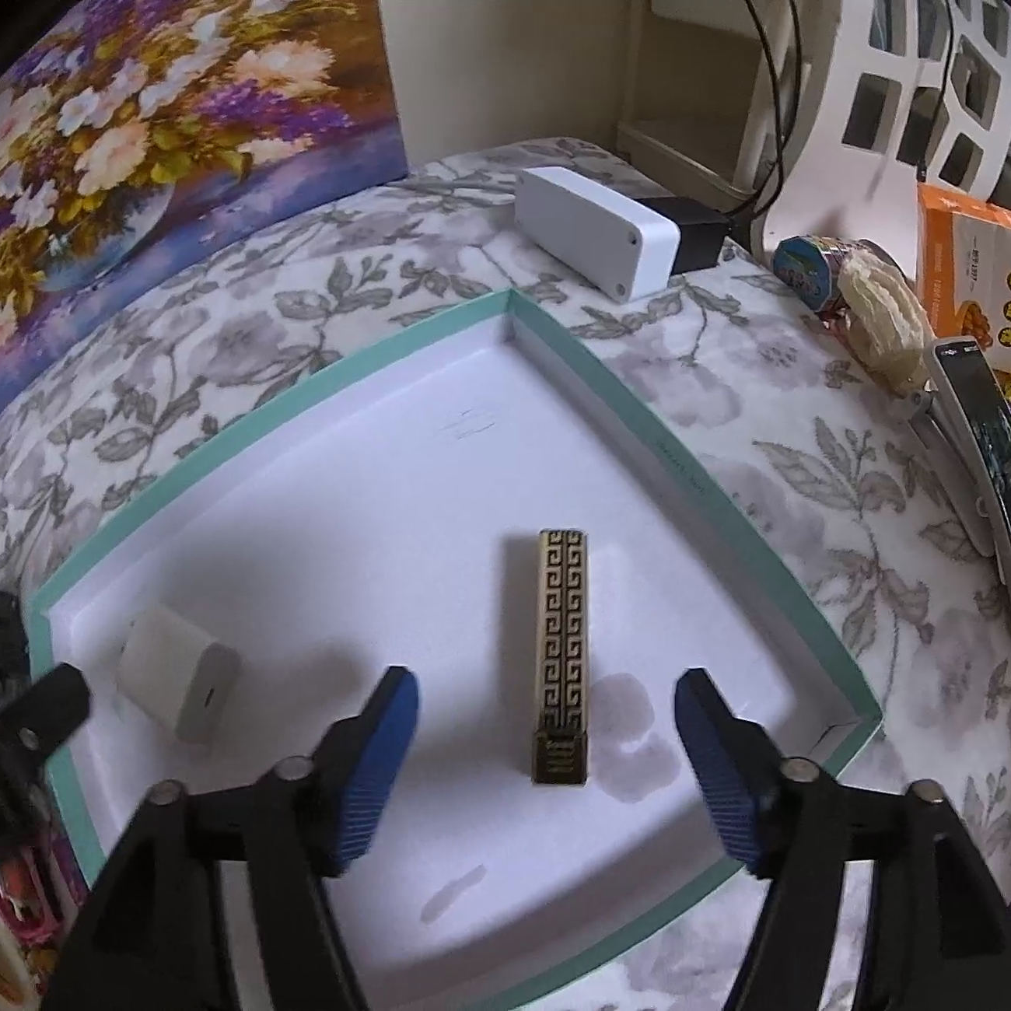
> Camera distance of the gold bar in millimetres?
130
> I need the width of the gold bar. In millimetres, please.
15
> Measure the gold bar for me, longest side. In millimetres, please.
80
